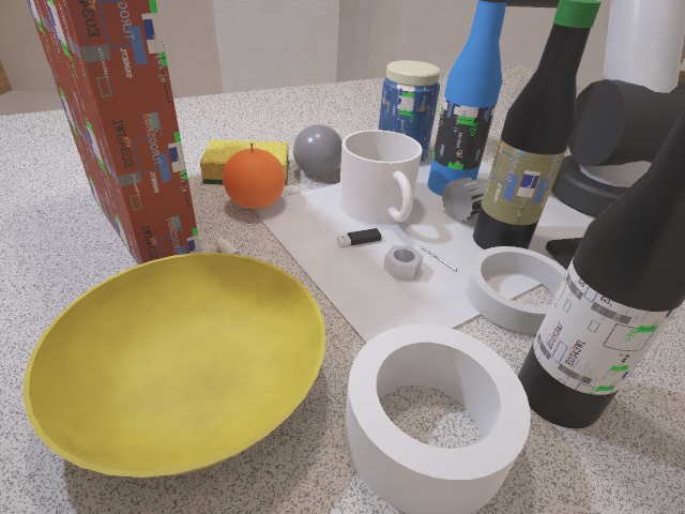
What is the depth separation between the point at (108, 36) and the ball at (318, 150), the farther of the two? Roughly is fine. 0.25m.
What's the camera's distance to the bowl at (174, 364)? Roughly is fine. 0.33m.
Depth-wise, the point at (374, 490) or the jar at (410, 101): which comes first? The point at (374, 490).
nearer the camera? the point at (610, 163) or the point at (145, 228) The point at (145, 228).
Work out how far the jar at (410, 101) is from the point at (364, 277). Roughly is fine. 0.27m.
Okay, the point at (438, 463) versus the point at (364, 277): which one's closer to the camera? The point at (438, 463).
